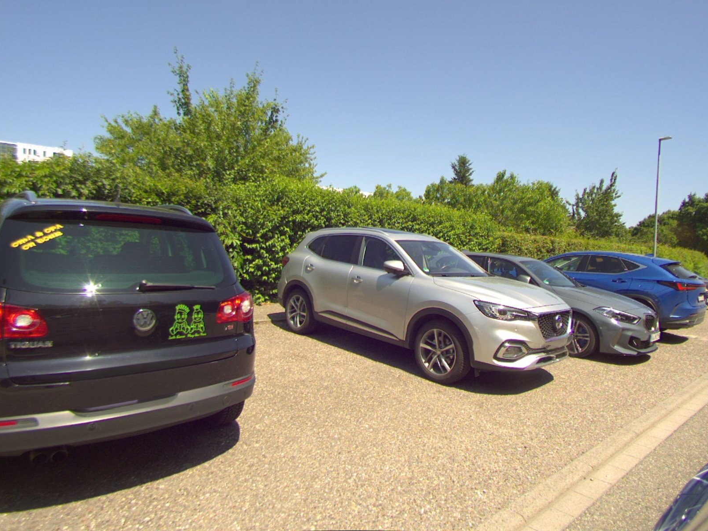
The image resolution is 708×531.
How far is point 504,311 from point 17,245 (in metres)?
4.08

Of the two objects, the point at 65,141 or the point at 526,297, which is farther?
the point at 65,141

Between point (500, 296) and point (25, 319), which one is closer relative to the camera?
point (25, 319)

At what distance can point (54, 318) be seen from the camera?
2187mm

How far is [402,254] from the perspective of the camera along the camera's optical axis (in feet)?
18.1

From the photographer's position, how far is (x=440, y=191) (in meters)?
20.4

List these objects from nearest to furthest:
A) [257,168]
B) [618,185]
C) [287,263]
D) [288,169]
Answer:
[287,263]
[257,168]
[288,169]
[618,185]

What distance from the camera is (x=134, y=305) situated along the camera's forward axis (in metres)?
2.37

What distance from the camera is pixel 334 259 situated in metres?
6.51

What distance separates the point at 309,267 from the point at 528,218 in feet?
54.7

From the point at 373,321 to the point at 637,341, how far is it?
12.7 feet

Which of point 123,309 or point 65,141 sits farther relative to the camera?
point 65,141

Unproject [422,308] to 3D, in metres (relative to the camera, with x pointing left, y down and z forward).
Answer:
(-0.79, 0.47, 5.03)

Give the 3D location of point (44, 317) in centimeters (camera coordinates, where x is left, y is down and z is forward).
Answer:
(156, 25, 222)

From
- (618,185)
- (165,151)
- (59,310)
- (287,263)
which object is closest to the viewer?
(59,310)

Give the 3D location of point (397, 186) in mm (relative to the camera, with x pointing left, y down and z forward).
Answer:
(-4844, -8435, 48464)

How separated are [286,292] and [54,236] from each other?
478cm

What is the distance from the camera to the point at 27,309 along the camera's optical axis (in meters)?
2.15

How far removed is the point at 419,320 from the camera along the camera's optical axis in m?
5.16

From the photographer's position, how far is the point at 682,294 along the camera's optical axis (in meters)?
8.17

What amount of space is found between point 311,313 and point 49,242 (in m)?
4.50

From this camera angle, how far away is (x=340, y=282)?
614 centimetres

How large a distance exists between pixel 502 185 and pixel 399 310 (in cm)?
1405
